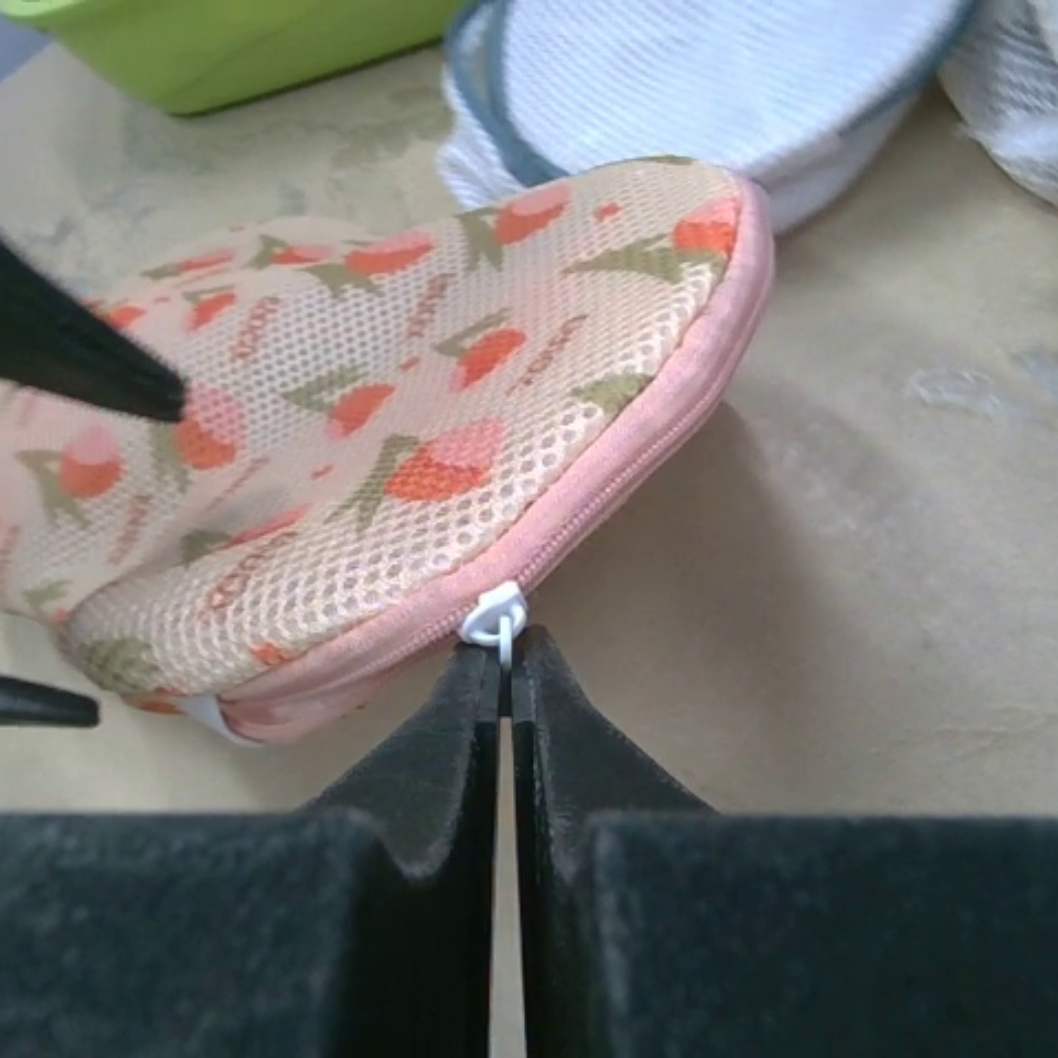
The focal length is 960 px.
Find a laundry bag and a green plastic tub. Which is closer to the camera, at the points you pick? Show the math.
Laundry bag: pixel (768, 89), depth: about 27.7 cm
Green plastic tub: pixel (197, 56), depth: about 40.8 cm
Comparison: 27.7 < 40.8
Answer: laundry bag
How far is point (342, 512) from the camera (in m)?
0.15
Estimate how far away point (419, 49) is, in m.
0.42
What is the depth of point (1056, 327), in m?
0.25
